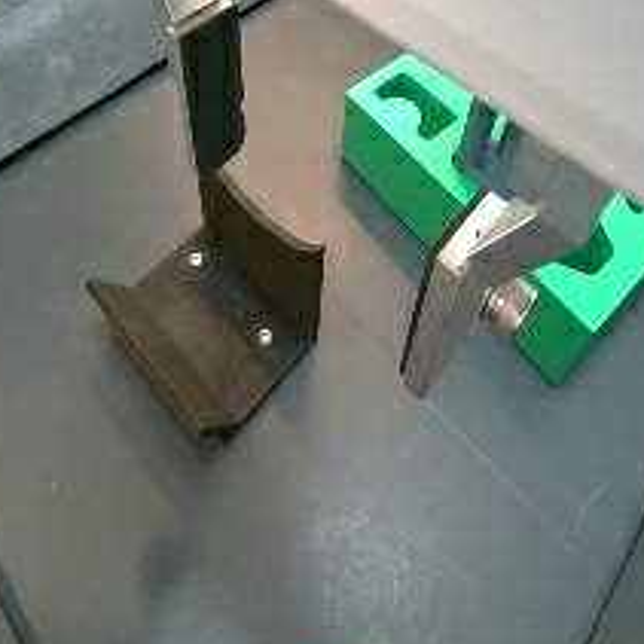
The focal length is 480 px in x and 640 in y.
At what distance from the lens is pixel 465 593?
0.275 meters

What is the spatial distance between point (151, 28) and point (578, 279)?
0.421 meters

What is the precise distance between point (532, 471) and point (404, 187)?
0.599 ft

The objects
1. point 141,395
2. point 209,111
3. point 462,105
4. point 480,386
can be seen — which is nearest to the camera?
point 209,111

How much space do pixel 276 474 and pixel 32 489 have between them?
15.2cm

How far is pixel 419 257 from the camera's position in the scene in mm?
387

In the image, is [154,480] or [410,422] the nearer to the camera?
[154,480]

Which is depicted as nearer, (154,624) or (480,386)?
(154,624)

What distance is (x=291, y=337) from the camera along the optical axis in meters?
0.336

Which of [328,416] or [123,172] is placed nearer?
[328,416]

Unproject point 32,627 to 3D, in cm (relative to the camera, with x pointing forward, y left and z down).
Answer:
(24.6, 16.0, 12.6)

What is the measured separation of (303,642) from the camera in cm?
25.6

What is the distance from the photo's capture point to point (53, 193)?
1.292 feet

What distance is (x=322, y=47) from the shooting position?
515 millimetres

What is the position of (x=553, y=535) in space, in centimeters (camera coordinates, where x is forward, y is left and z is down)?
(29.4, -13.9, 9.7)

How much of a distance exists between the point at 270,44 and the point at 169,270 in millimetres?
257

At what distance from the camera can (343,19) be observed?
54.3cm

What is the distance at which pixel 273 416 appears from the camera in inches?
12.41

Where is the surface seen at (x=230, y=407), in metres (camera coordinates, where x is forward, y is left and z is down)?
(0.308, 0.060, 0.042)

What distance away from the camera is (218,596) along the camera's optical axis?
0.860 feet

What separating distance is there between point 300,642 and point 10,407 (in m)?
0.222

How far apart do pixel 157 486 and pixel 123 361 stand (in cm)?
7.7

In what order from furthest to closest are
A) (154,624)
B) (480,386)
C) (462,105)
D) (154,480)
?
(462,105)
(480,386)
(154,480)
(154,624)
